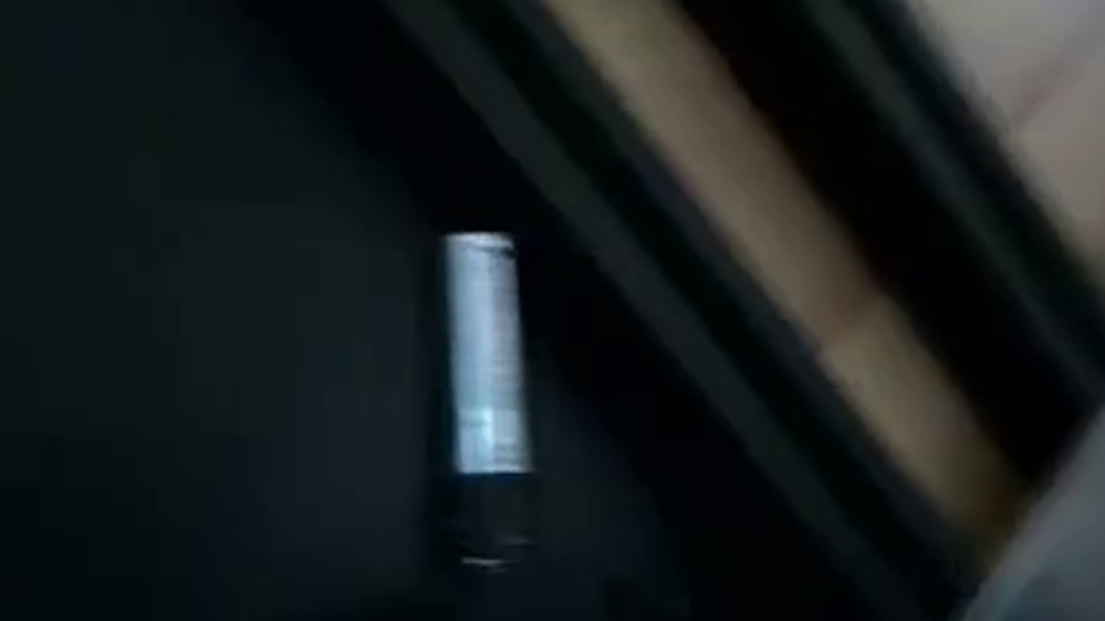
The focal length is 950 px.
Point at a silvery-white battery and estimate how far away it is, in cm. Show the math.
Position in the image: (479, 253)
Opposite edges: (481, 232), (492, 473)
Size in pixels = √((492 - 481)² + (473 - 232)²) = 241 px
Actual size ≈ 3.5 cm
Depth = focal length · actual size / size in pixels = 950 · 3.5 / 241 = 13.8 cm
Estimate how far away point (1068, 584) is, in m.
0.15
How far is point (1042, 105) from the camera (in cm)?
17.6
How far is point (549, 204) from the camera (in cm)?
13.0
